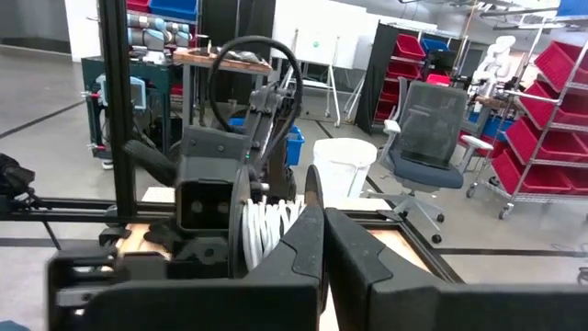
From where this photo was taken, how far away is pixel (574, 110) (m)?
It's 2.546 m away.

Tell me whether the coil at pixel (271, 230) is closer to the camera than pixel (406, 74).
Yep

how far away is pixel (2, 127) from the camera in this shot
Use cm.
Estimated at 282.7 cm.

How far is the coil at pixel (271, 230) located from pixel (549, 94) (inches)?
Straight line: 132.0 in.

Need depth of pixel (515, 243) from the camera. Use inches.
Somewhere near 95.8 in.

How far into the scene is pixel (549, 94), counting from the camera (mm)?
2552 mm or so.

